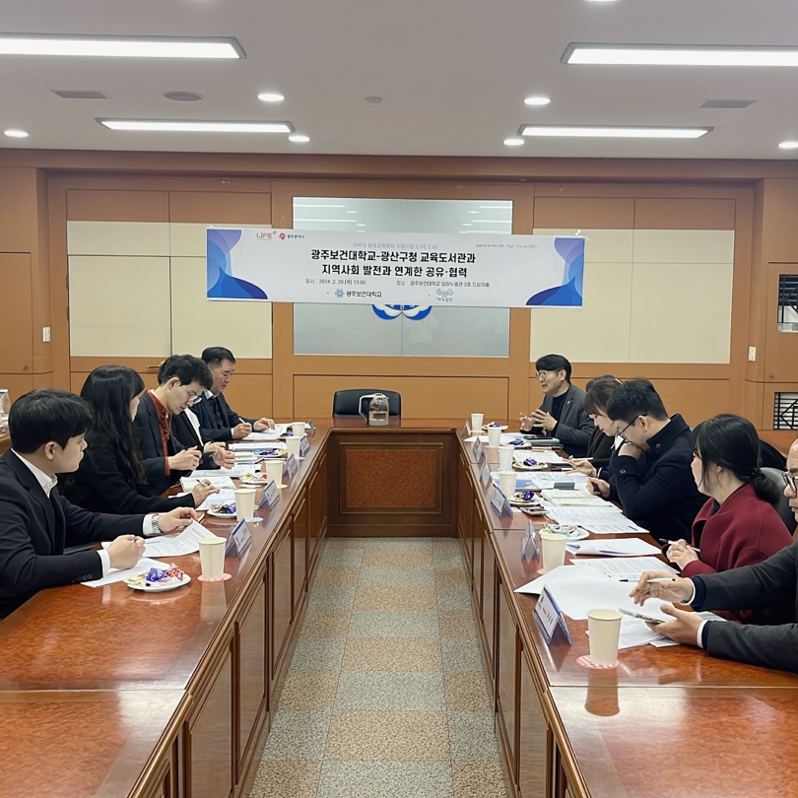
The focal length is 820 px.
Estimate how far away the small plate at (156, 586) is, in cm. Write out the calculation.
Edges: (122, 581), (191, 578)
Physical size ≈ 17.6 cm
Size in pixels = √((191 − 122)² + (581 − 578)²) = 69 px
Depth = focal length × physical size / size in pixels = 820 × 17.6 / 69 = 209.2 cm
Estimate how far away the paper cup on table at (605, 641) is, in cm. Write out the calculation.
Edges: (606, 608), (599, 666)
Physical size ≈ 11.8 cm
Size in pixels = √((606 − 599)² + (666 − 608)²) = 58 px
Depth = focal length × physical size / size in pixels = 820 × 11.8 / 58 = 166.8 cm
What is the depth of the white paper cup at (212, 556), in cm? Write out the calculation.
Edges: (214, 536), (214, 581)
Physical size ≈ 11.9 cm
Size in pixels = 581 − 536 = 45 px
Depth = focal length × physical size / size in pixels = 820 × 11.9 / 45 = 216.8 cm
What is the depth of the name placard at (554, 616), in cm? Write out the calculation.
Edges: (544, 587), (570, 644)
Physical size ≈ 13.6 cm
Size in pixels = √((570 − 544)² + (644 − 587)²) = 63 px
Depth = focal length × physical size / size in pixels = 820 × 13.6 / 63 = 177.0 cm
